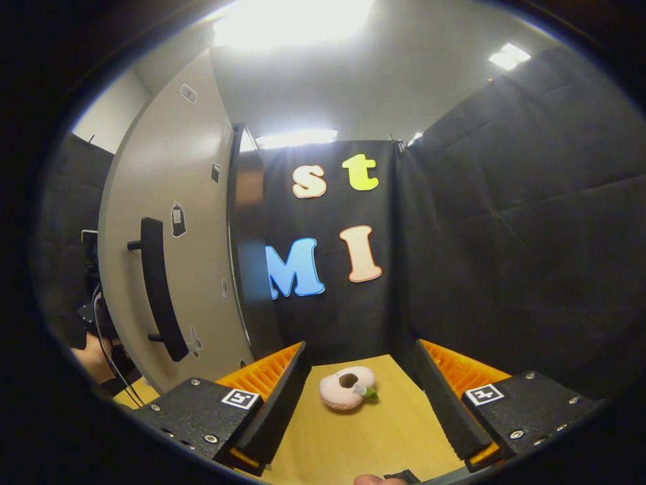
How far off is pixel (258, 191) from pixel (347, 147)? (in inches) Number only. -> 30.1
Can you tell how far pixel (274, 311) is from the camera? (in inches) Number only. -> 27.8
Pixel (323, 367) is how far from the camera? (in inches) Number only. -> 28.1
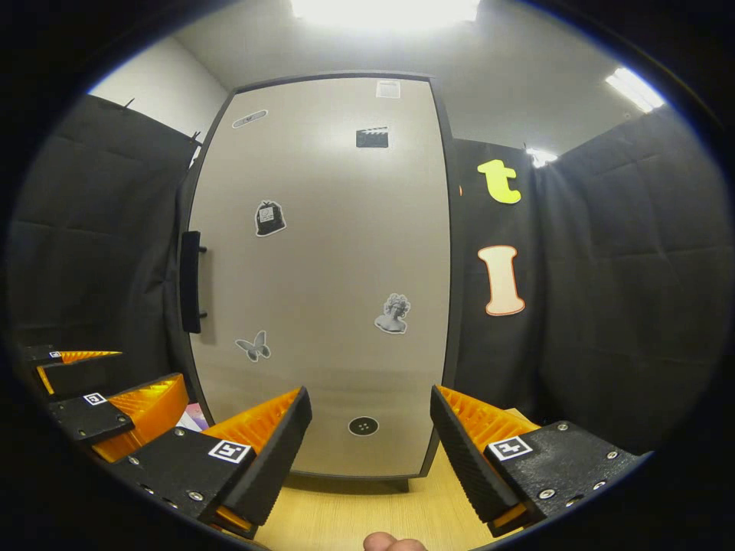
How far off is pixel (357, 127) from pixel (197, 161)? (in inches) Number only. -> 10.5
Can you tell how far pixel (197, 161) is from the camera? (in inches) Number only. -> 11.5
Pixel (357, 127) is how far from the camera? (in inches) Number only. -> 11.4
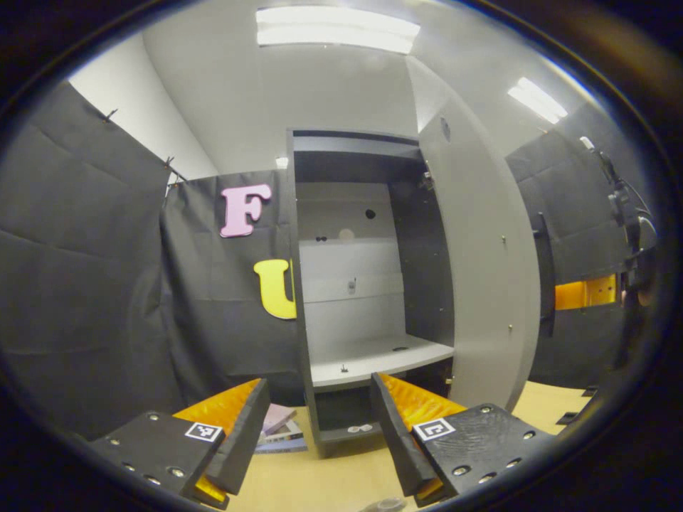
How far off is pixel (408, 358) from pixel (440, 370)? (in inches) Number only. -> 5.2
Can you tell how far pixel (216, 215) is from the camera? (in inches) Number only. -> 42.8
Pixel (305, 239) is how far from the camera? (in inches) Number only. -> 27.7
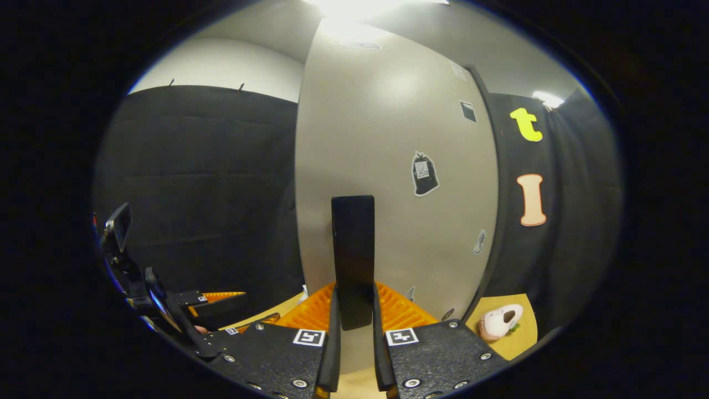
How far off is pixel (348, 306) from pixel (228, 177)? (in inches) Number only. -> 24.5
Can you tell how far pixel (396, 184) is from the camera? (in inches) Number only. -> 6.1
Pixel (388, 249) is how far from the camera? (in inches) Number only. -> 6.2
